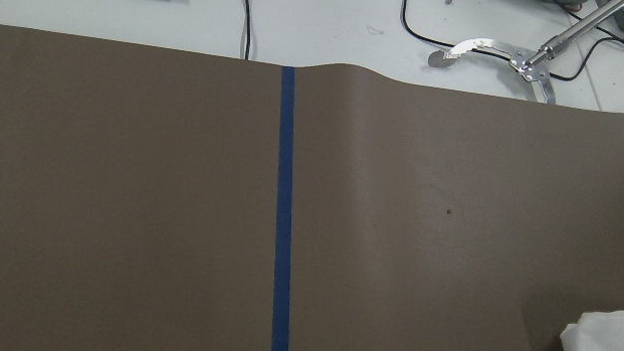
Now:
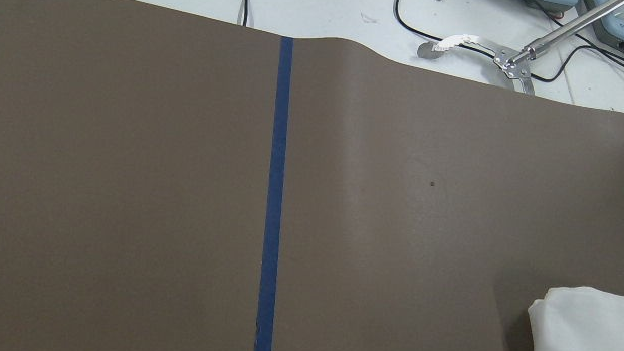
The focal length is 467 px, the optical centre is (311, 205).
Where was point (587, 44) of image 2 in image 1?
[608, 36]
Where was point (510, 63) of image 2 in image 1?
[528, 65]
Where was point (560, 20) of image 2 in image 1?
[578, 13]
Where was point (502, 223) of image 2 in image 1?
[527, 248]
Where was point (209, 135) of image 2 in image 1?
[213, 179]
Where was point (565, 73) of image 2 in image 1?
[587, 69]
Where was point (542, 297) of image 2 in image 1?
[574, 322]
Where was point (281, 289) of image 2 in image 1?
[294, 339]
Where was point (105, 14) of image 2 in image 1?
[101, 61]
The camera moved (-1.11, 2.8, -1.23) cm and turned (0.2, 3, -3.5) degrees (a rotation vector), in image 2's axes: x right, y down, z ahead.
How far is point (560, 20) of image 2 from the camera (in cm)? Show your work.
Match in image 1: (578, 13)
Lens distortion: small
With the camera's turn undone = (578, 13) rotated by (-0.2, -3, 3.5) degrees = (557, 36)
Shift in y = 36 − 20 = 16 px
Pixels from centre = 36 − 205 = -169 px
Depth = (focal length × move down − pixels from centre × move ahead) / shift = (467 × 2.8 − (-169) × (-1.23)) / 16 = (1307.6 − 207.87) / 16 = 1099.73 / 16 = 68.7 cm
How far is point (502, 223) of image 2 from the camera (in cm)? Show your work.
Match in image 1: (527, 248)
Lens distortion: small
With the camera's turn undone = (527, 248) rotated by (-0.2, -3, 3.5) degrees = (495, 261)
Shift in y = 261 − 223 = 38 px
Pixels from centre = 261 − 205 = 56 px
Depth = (focal length × move down − pixels from centre × move ahead) / shift = (467 × 2.8 − 56 × (-1.23)) / 38 = (1307.6 − (-68.88)) / 38 = 1376.48 / 38 = 36.2 cm
